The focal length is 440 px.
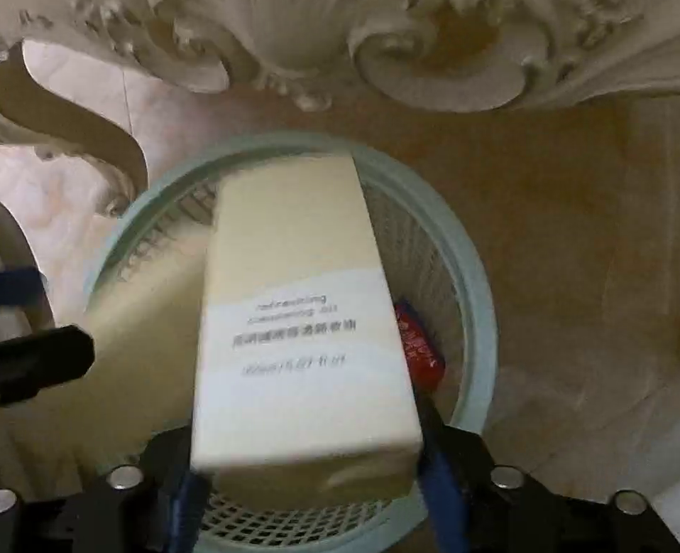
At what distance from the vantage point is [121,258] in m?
0.26

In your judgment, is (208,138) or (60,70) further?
(60,70)

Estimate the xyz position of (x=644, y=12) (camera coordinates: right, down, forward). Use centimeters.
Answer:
(9.9, -8.4, 9.4)

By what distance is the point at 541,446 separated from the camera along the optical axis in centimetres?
35.4

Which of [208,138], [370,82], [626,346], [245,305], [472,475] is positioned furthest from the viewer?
[208,138]

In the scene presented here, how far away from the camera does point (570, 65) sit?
0.421 feet

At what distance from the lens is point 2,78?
0.881ft

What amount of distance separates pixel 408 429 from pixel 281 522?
0.19 m

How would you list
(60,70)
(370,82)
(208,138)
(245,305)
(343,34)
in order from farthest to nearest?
1. (60,70)
2. (208,138)
3. (370,82)
4. (343,34)
5. (245,305)

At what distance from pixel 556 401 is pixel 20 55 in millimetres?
590

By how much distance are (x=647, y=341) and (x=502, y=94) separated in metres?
0.35

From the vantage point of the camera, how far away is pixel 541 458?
0.35m

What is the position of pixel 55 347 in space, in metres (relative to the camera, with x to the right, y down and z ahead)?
(-0.082, 0.020, 0.105)

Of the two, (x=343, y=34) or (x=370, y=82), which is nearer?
(x=343, y=34)

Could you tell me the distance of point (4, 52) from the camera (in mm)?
244

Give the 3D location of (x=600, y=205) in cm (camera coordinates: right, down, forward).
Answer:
(28.1, -7.7, 40.5)

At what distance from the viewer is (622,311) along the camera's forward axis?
37.1 cm

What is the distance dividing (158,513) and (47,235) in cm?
70.6

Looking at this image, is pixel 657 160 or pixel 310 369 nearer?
pixel 310 369

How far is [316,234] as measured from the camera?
0.12 meters

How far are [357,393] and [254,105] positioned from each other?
1.792 feet

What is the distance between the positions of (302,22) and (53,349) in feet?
0.46

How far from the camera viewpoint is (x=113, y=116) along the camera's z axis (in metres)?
0.63
